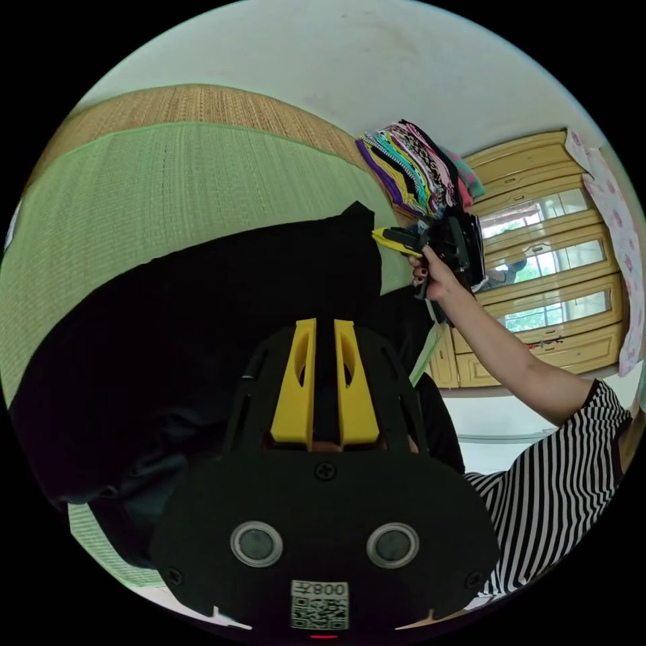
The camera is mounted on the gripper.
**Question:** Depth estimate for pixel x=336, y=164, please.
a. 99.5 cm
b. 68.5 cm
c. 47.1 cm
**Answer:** c. 47.1 cm

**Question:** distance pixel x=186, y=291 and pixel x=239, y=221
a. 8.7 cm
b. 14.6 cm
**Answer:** b. 14.6 cm

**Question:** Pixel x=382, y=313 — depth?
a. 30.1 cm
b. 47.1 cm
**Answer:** b. 47.1 cm

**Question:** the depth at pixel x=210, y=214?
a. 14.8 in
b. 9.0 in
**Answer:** b. 9.0 in

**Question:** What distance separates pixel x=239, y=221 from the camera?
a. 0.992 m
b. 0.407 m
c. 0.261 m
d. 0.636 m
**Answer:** c. 0.261 m

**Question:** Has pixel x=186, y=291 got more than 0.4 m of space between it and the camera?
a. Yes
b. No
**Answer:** b. No

